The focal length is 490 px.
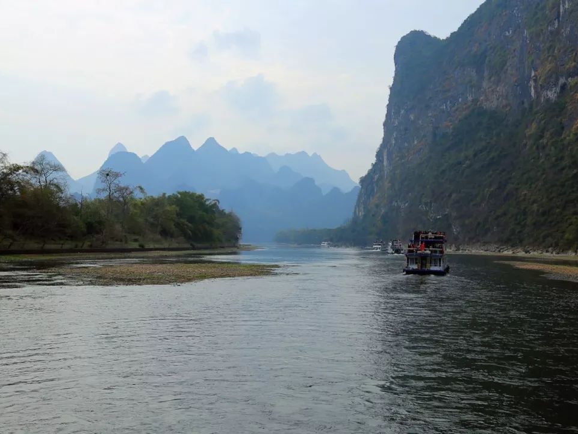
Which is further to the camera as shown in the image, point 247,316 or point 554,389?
point 247,316

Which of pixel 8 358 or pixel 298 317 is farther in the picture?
pixel 298 317

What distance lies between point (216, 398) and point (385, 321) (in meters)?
19.6

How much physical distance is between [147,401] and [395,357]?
12.5 metres

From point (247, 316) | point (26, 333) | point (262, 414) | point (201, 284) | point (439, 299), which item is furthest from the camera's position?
point (201, 284)

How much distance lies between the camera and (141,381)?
66.5 ft

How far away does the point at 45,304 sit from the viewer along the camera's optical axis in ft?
135

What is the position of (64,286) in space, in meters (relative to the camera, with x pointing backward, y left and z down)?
(-54.72, 24.94, 7.68)

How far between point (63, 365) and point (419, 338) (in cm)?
1934

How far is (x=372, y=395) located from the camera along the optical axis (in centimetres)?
1896

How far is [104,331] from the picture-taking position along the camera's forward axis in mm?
30367

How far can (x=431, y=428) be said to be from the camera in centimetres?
1562

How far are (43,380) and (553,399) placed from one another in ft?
65.9

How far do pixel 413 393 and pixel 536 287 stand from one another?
1848 inches

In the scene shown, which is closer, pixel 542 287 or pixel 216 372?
pixel 216 372

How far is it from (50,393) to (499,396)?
17.1 metres

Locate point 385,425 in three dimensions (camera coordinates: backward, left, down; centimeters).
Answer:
(-1596, -312, 673)

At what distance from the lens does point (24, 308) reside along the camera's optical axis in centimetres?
3856

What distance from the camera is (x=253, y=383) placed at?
797 inches

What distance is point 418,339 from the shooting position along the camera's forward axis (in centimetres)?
2900

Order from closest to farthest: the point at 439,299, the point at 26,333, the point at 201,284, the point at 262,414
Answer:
the point at 262,414 → the point at 26,333 → the point at 439,299 → the point at 201,284

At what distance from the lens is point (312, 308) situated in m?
41.8

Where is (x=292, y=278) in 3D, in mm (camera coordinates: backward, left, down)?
(-73190, -489, 9082)
